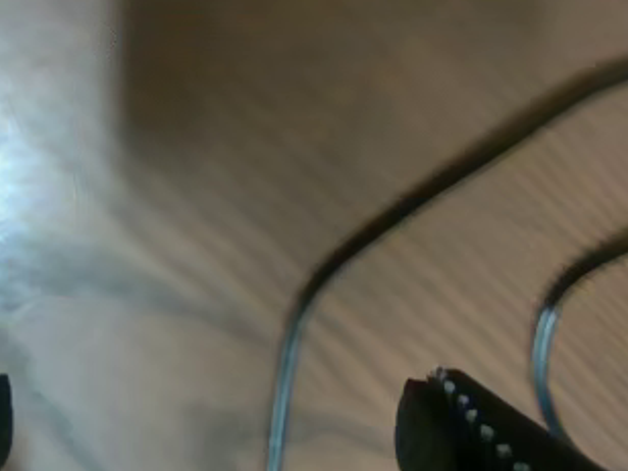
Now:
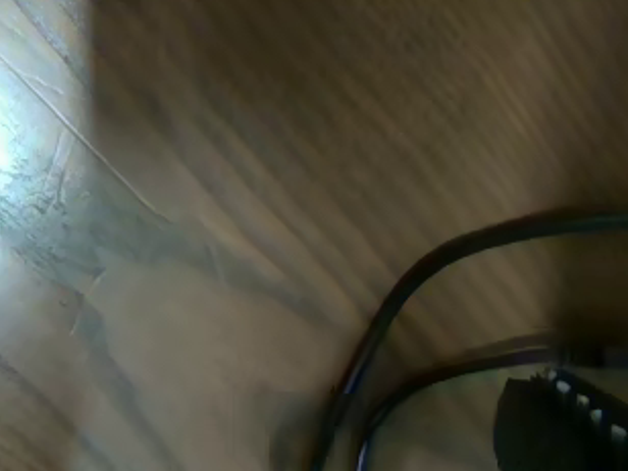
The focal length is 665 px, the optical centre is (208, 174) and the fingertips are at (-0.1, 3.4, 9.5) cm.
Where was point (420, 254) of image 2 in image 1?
[327, 251]
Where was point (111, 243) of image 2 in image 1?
[28, 276]
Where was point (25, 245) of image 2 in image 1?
out of view
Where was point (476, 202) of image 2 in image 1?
[376, 193]
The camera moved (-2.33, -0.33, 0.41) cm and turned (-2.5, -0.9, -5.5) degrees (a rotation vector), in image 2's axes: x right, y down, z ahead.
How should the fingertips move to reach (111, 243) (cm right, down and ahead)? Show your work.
Same point in image 1: (28, 276)
Lens distortion: small
With the camera's turn undone = (28, 276) rotated by (2.5, 0.9, 5.5) degrees = (33, 229)
Disparity in x = 33 - 111 = -78 px
Pixels from centre = 33 - 208 = -175 px
Depth = (focal length * move right - pixels from centre * move ahead) / disparity = (665 * (-2.33) - (-175) * 0.41) / (-78) = (-1549.45 - (-71.75)) / (-78) = -1477.7 / (-78) = 18.9 cm
Right of the camera = (x - centre x) * depth / focal length = (111 - 208) * 18.9 / 665 = -2.8 cm
Down from the camera = (y - centre y) * depth / focal length = (243 - 174) * 18.9 / 665 = 2.0 cm
Offset = (right, down, depth) - fingertips = (-2.8, 2.0, 18.9) - (-0.1, 3.4, 9.5) = (-2.7, -1.4, 9.4) cm
Would closing now pinch that exact spot? no
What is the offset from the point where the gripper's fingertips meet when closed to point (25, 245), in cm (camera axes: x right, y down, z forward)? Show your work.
Same point in image 1: out of view, so can't triangulate
Depth by eye: about 18.3 cm
Right of the camera = (x - centre x) * depth / focal length = (25 - 208) * 18.3 / 665 = -5.0 cm
Down from the camera = (y - centre y) * depth / focal length = (245 - 174) * 18.3 / 665 = 2.0 cm
Offset = (right, down, depth) - fingertips = (-5.0, 2.0, 18.3) - (-0.1, 3.4, 9.5) = (-4.9, -1.4, 8.8) cm
Would closing now pinch that exact spot? no
